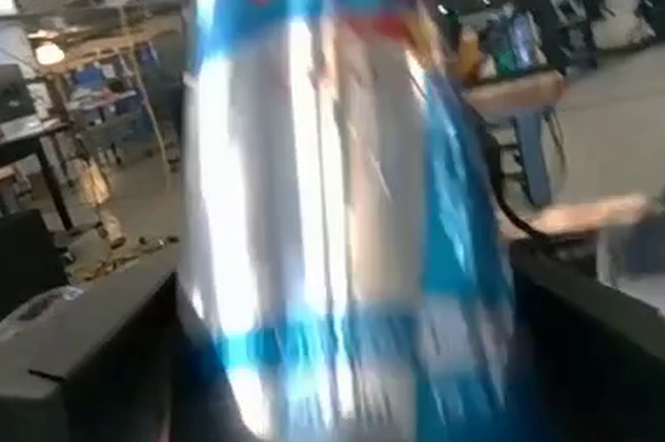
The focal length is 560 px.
Is the blue-and-silver metal can at pixel 334,186 at a distance of less than 2 centimetres from the tips of the gripper fingers? Yes or no?
no
